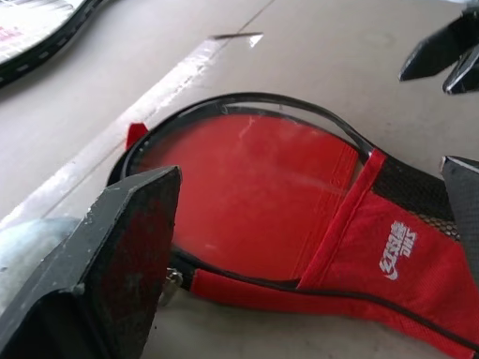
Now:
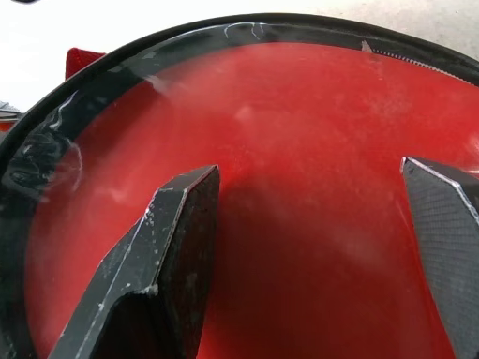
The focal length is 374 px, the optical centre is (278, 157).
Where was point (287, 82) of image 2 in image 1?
[253, 126]
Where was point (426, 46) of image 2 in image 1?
[323, 109]
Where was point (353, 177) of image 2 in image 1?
[279, 167]
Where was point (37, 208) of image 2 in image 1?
hidden
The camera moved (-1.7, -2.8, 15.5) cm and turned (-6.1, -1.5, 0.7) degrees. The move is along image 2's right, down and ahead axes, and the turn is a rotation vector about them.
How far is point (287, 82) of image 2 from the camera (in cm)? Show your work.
Match in image 1: (253, 126)
Lens distortion: small
Without the rotation = (253, 126) rotated by (6.1, 1.5, -0.7) degrees = (262, 86)
Disparity in x = 262 - 287 = -25 px
Pixels from centre = 262 - 278 = -16 px
Depth = (focal length · move right - pixels from centre · move ahead) / disparity = (374 · (-1.7) - (-16) · 15.5) / (-25) = (-635.8 - (-248)) / (-25) = -387.8 / (-25) = 15.5 cm
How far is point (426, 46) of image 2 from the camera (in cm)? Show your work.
Match in image 1: (323, 109)
Lens distortion: small
Without the rotation = (323, 109) rotated by (6.1, 1.5, -0.7) degrees = (333, 67)
Disparity in x = 333 - 426 = -93 px
Pixels from centre = 333 - 278 = 55 px
Depth = (focal length · move right - pixels from centre · move ahead) / disparity = (374 · (-1.7) - 55 · 15.5) / (-93) = (-635.8 - 852.5) / (-93) = -1488.3 / (-93) = 16.0 cm
